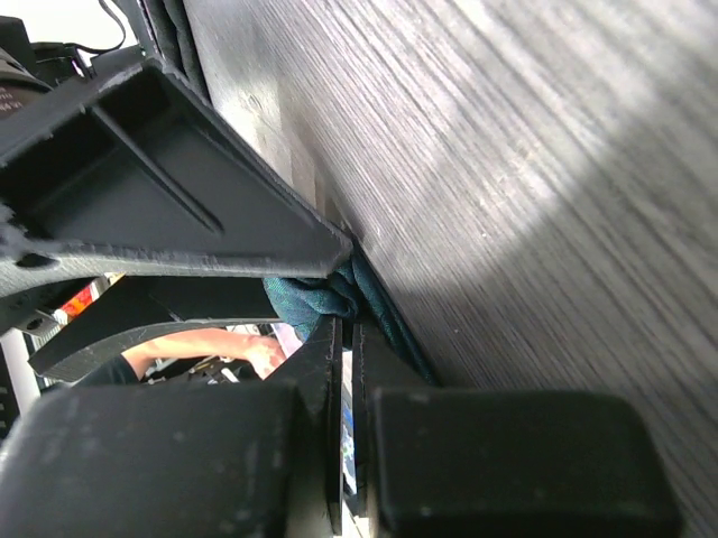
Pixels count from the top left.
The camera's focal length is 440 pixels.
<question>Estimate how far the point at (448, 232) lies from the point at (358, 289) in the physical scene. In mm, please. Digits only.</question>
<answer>59</answer>
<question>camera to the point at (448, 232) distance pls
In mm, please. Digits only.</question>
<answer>83</answer>
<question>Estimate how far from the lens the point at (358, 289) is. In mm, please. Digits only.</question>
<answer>137</answer>
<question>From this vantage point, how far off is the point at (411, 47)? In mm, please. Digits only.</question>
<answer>68</answer>
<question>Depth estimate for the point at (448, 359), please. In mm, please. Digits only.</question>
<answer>110</answer>
